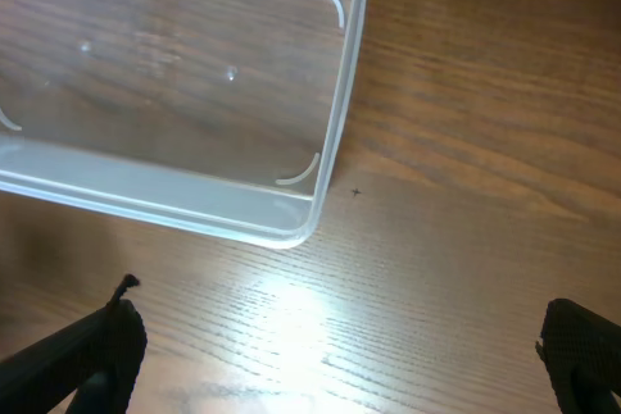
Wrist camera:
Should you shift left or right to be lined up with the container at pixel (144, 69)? left
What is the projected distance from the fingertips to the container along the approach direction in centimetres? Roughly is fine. about 25 cm
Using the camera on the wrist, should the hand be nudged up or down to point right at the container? up
